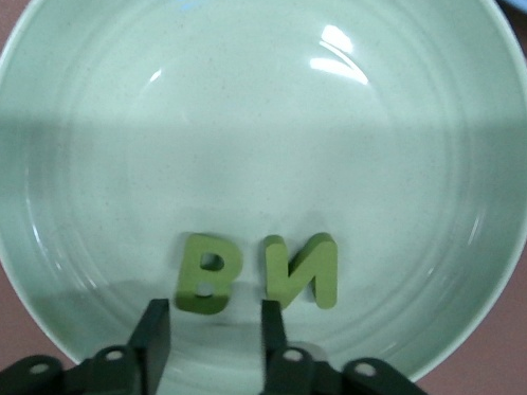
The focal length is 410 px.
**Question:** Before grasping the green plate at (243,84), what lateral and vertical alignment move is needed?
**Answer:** right 1.2 cm, then up 10.1 cm

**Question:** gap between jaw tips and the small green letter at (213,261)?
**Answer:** 3.1 cm

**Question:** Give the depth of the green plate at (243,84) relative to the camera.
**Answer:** 15.8 cm

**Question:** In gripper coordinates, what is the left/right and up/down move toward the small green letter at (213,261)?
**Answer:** left 0.1 cm, then up 2.9 cm

